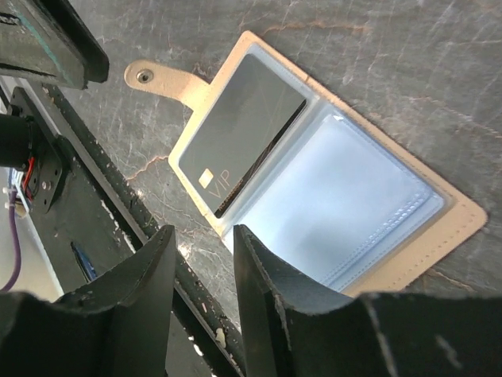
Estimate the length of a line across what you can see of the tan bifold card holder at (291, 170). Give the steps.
True size ≈ 18.7 cm
Edge pixels: (138, 61), (417, 276)
Size in the image = sqrt((417 - 138)^2 + (276 - 61)^2) = 352 px
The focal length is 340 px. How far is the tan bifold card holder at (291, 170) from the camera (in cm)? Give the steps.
Depth = focal length * true size / size in the image = 340 * 18.7 / 352 = 18.1 cm
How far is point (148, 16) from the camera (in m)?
0.281
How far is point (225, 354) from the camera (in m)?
0.219
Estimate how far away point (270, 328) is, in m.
0.062
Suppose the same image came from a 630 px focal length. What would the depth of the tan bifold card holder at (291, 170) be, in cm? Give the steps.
Depth = focal length * true size / size in the image = 630 * 18.7 / 352 = 33.5 cm
